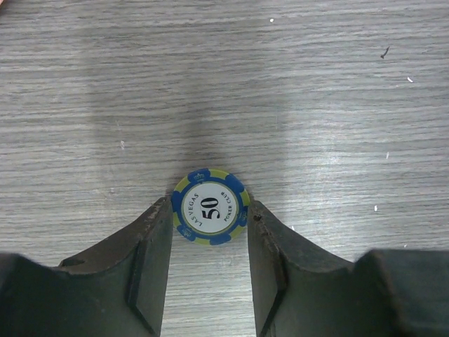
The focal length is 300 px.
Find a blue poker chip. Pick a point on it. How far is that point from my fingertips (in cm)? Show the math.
Where the fingertips would meet: pixel (208, 206), depth ≈ 14.9 cm
Blue poker chip: pixel (210, 196), depth ≈ 14.7 cm
Forward = object depth − fingertip depth = 14.7 − 14.9 = -0.2 cm
Right of the fingertips ≈ 0.1 cm
Down from the fingertips ≈ -0.5 cm
Distance = √(forward² + right² + down²) = √((-0.2)² + 0.1² + (-0.5)²) = 0.5 cm
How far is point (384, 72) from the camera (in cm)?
13.7
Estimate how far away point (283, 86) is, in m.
0.138
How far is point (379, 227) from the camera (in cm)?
15.5
